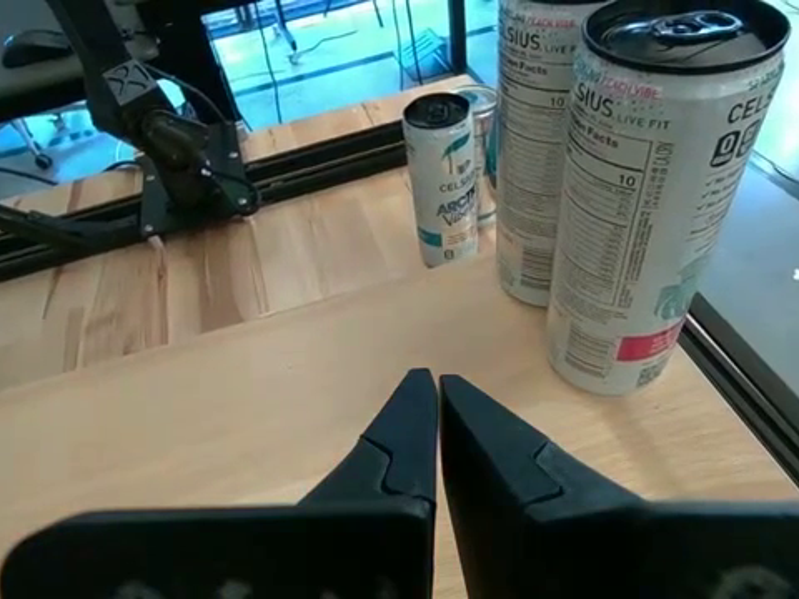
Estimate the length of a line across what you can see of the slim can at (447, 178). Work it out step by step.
True span ≈ 5.5 cm
Edge pixels: (411, 183), (476, 174)
Span in pixels = √((476 − 411)² + (183 − 174)²) = 66 px
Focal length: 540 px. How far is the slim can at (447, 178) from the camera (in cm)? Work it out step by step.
Depth = focal length × true span / span in pixels = 540 × 5.5 / 66 = 45.0 cm
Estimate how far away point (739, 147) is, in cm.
15.4
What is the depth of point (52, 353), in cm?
51.9
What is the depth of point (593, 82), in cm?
15.6
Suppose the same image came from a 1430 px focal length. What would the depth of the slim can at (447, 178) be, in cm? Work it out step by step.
Depth = focal length × true span / span in pixels = 1430 × 5.5 / 66 = 119.2 cm
